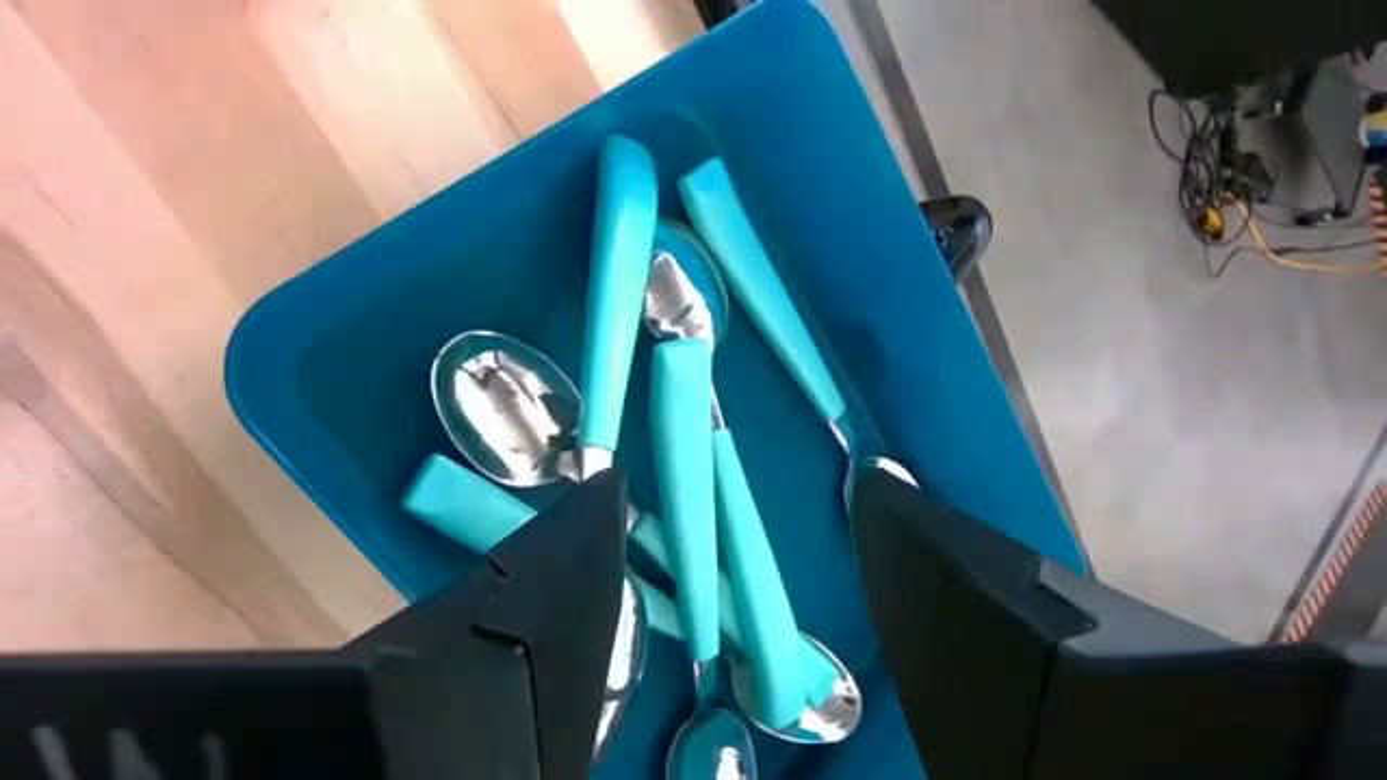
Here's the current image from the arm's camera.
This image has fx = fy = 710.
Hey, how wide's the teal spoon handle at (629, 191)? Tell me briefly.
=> The teal spoon handle at (629, 191) is roughly 0.7 in across.
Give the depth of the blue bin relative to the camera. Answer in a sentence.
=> By my estimate, the blue bin is 8.6 in from the camera.
